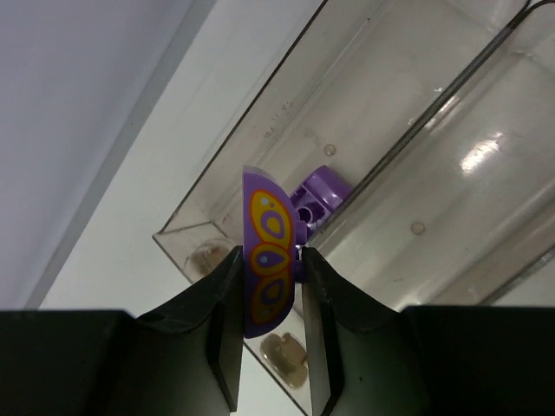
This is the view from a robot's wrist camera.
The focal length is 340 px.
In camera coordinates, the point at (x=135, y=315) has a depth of 13.1 inches.
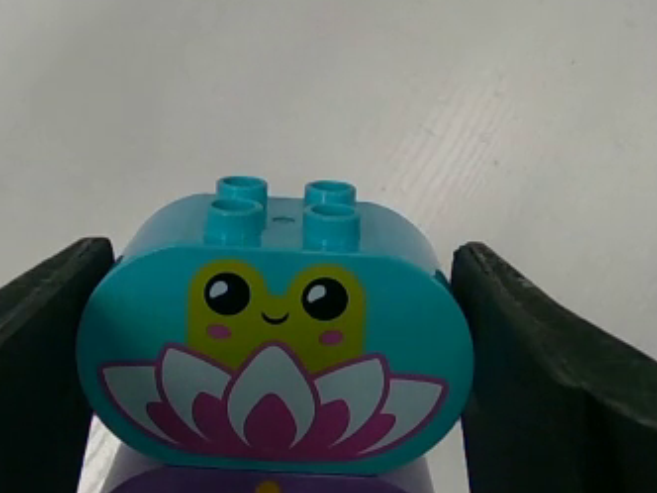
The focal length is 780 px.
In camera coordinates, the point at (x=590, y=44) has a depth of 11.6 inches.
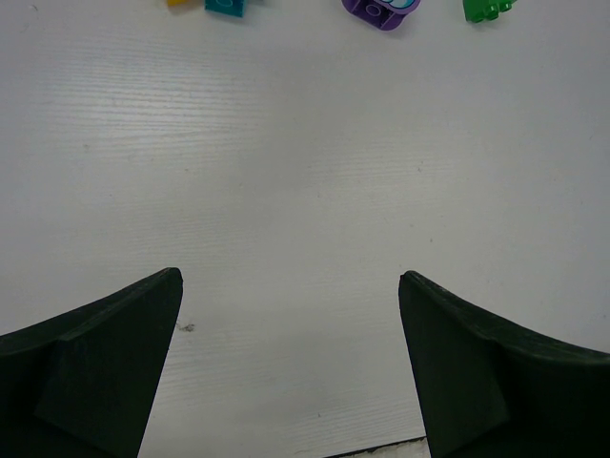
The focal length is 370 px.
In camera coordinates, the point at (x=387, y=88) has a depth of 13.2 inches.
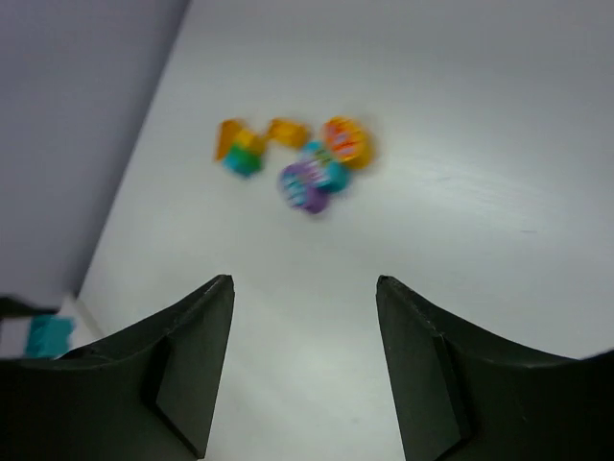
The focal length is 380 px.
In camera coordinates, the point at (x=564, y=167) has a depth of 12.6 inches.
